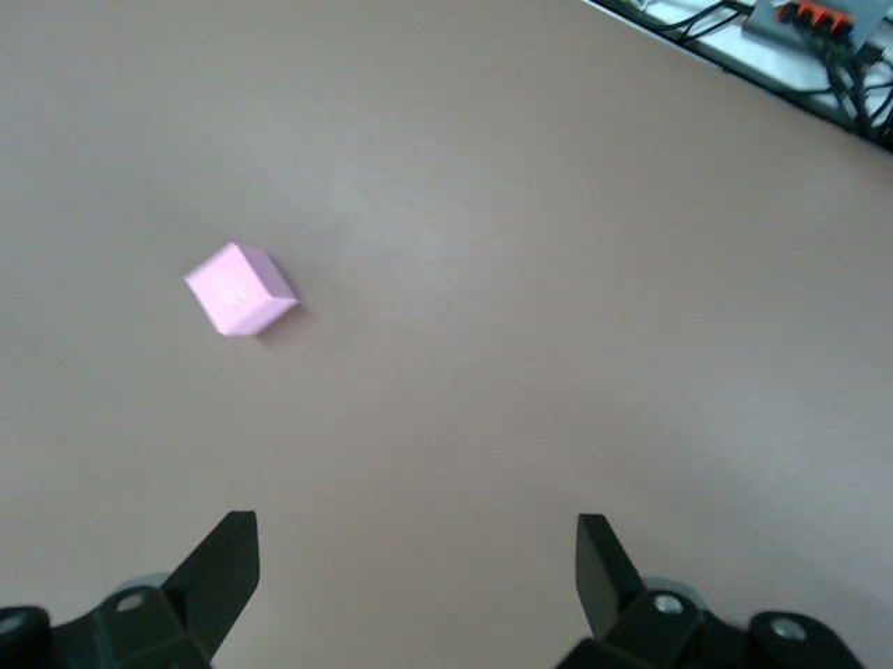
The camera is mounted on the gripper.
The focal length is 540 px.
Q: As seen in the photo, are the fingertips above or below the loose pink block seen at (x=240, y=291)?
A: Below.
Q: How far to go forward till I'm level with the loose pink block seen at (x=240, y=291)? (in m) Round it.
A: 0.34 metres.
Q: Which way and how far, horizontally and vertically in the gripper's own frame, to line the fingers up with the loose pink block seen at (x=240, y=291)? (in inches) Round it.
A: 7 inches to the left / 3 inches up.
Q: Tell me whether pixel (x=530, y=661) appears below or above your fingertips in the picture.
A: Below.
